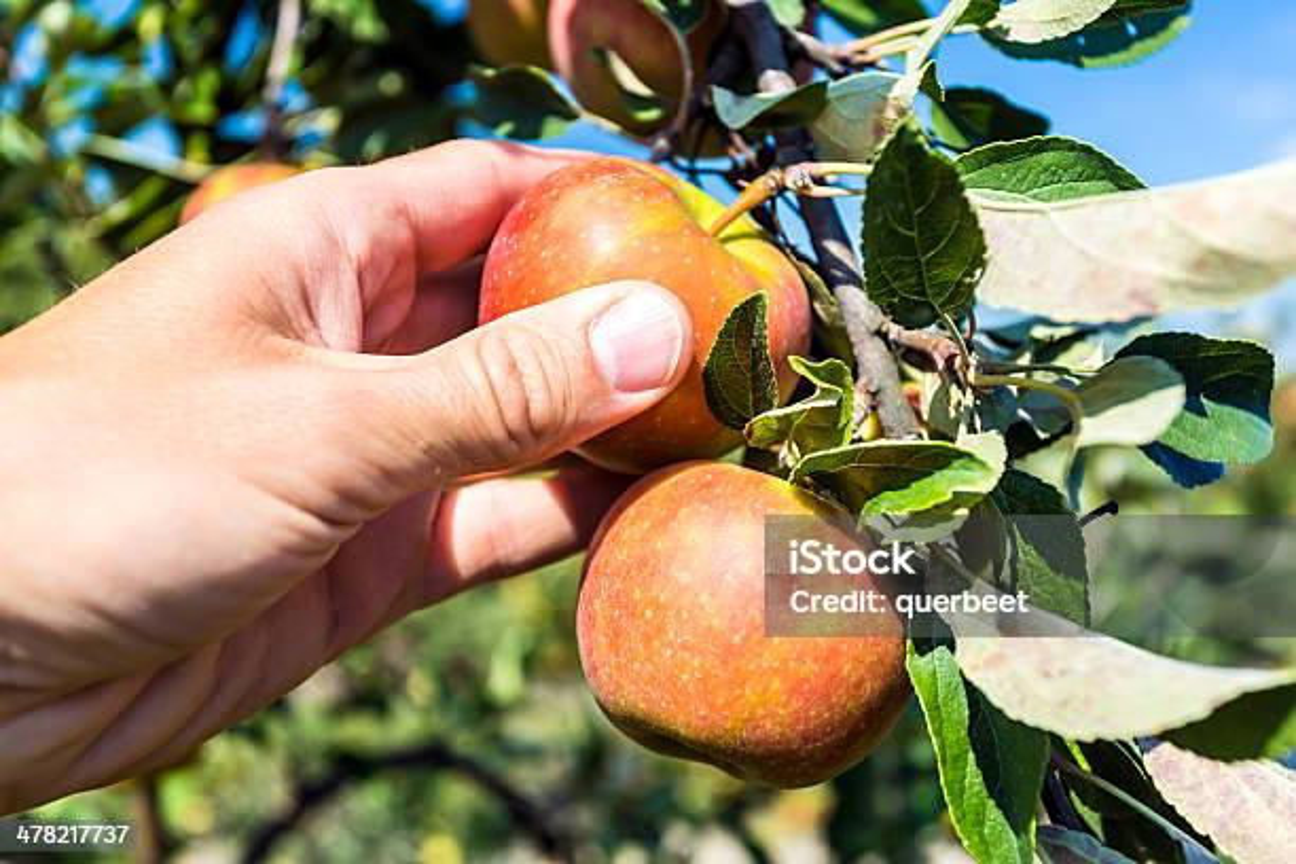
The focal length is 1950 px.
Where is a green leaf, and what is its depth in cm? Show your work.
Position in the image: (907, 473)
Opposite edges: (793, 479), (1002, 466)
Apparent span = sqrt((1002 - 793)**2 + (479 - 466)**2) = 209 px
True span ~ 4.1 cm
Depth = focal length * true span / apparent span = 1950 * 4.1 / 209 = 38.3 cm
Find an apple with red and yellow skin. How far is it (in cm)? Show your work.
Position in the image: (721, 640)
Opposite edges: (615, 505), (852, 763)
Apparent span = sqrt((852 - 615)**2 + (763 - 505)**2) = 350 px
True span ~ 7.5 cm
Depth = focal length * true span / apparent span = 1950 * 7.5 / 350 = 41.8 cm
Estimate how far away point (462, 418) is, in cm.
43.0
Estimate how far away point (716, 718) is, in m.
0.413
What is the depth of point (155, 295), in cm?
43.1
